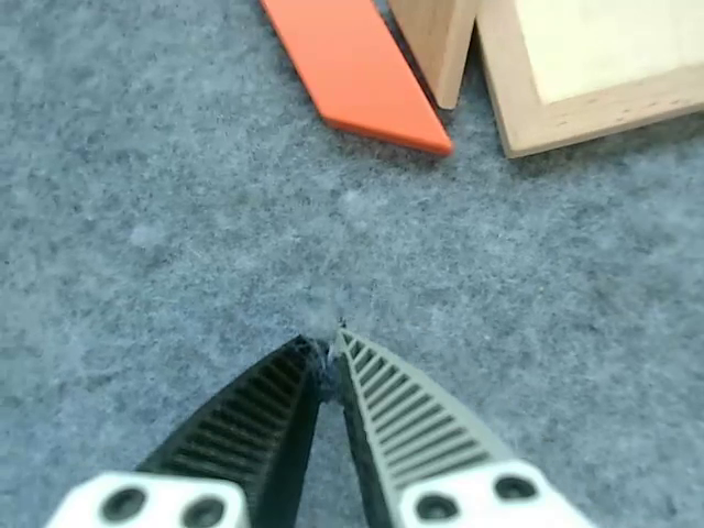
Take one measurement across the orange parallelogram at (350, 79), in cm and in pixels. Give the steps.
Actual size ≈ 2.5 cm
Edge pixels: (313, 100), (400, 52)
Size in the image = √((400 - 313)² + (100 - 52)²) = 99 px
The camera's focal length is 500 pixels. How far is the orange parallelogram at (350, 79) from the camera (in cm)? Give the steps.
Distance from the camera = focal length · actual size / size in the image = 500 · 2.5 / 99 = 12.6 cm
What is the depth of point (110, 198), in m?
0.15
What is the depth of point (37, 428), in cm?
15.0
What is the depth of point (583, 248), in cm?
12.5
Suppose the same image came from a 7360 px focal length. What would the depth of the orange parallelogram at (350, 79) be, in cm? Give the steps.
Distance from the camera = focal length · actual size / size in the image = 7360 · 2.5 / 99 = 185.9 cm
